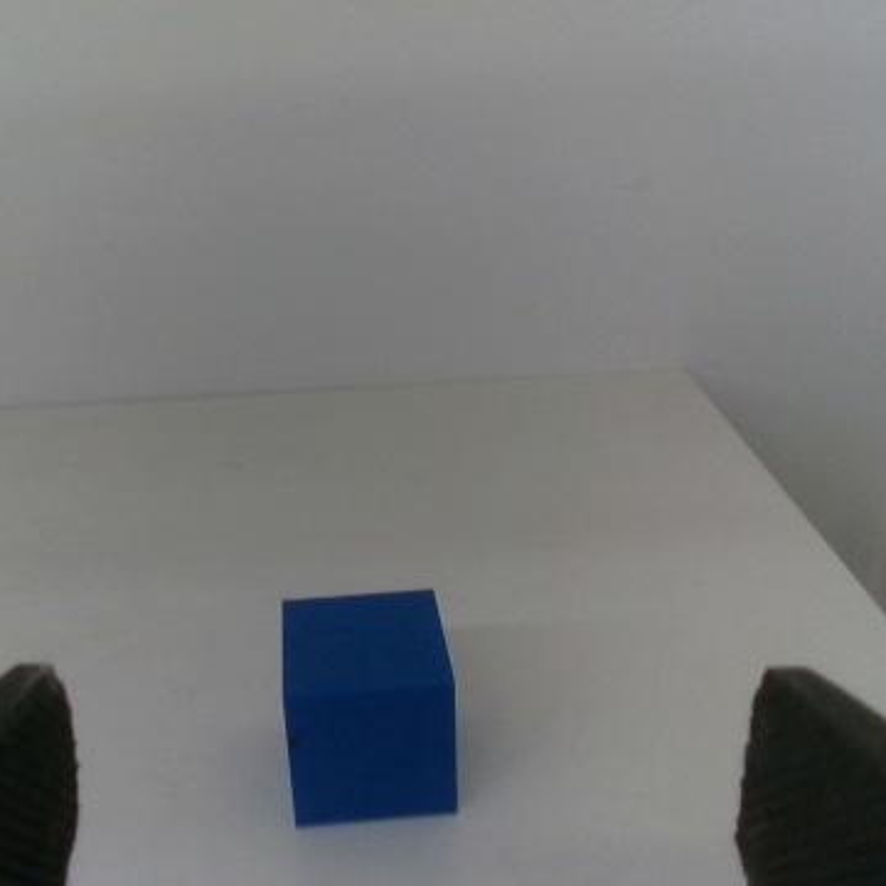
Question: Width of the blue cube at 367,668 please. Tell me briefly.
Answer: Measured across, the blue cube at 367,668 comes to 4.7 cm.

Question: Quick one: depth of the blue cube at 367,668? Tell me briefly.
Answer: The blue cube at 367,668 lies at roughly 32.2 cm from the camera.

